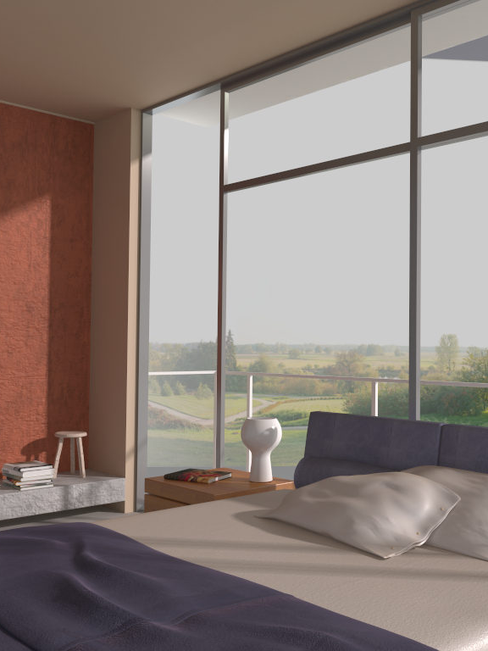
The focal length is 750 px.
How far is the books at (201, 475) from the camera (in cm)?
416.2
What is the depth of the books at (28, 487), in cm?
547.2
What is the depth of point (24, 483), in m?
5.47
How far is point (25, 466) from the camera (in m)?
5.47
